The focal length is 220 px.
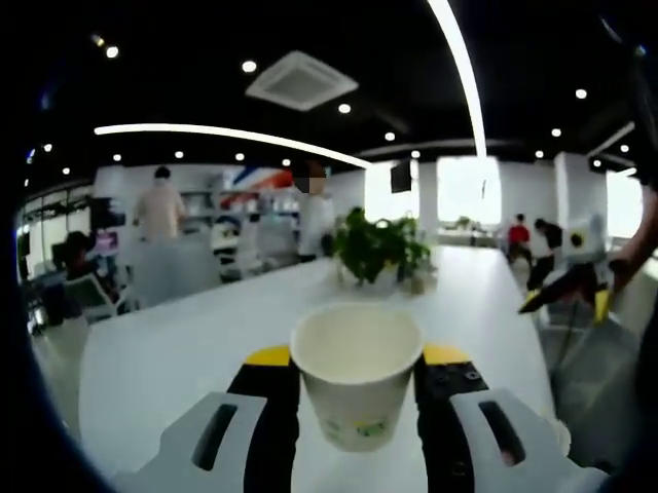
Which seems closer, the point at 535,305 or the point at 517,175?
the point at 535,305

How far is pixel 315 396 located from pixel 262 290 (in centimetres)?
87.6

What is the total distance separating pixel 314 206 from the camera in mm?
1538

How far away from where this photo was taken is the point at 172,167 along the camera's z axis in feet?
10.742

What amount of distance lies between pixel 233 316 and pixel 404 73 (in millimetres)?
3070

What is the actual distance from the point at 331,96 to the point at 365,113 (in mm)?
1430

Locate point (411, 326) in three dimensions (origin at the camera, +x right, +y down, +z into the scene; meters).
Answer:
(0.032, 0.039, 0.108)

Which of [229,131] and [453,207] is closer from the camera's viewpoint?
[229,131]

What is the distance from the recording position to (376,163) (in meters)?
5.655

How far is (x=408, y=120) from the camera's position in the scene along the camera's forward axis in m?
3.482

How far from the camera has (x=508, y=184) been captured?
13.195 feet

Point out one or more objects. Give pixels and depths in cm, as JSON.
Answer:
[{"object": "white paper cup", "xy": [356, 372], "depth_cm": 12.2}, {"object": "white table", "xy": [185, 359], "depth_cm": 36.2}, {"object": "potted plant", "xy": [375, 247], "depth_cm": 71.8}]

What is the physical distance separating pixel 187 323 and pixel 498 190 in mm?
5655

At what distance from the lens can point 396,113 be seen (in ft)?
10.628

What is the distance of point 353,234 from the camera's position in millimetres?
767

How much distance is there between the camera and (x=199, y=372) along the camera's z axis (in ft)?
1.101

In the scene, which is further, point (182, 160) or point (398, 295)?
point (182, 160)

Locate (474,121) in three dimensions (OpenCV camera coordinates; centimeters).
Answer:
(188.3, -201.0, 252.3)
